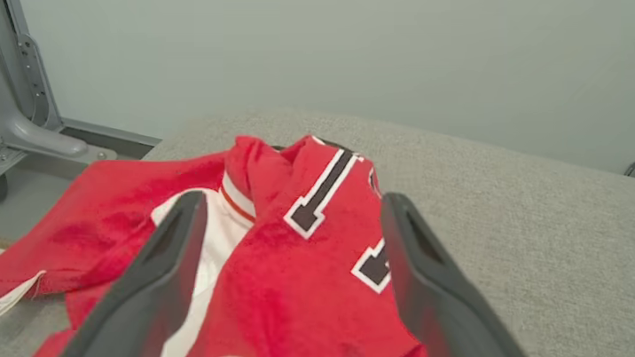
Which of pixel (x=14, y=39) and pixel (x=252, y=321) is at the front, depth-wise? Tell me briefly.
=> That's pixel (x=252, y=321).
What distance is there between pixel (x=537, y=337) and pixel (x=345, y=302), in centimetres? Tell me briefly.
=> Straight line: 12.1 centimeters.
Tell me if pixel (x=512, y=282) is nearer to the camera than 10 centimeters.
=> no
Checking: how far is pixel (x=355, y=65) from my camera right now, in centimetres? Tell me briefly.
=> Its depth is about 62.2 centimeters.
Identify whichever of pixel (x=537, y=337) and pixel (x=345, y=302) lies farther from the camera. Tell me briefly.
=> I think pixel (x=537, y=337).
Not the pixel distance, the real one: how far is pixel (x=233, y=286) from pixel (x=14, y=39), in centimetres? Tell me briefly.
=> It's about 76.0 centimeters.
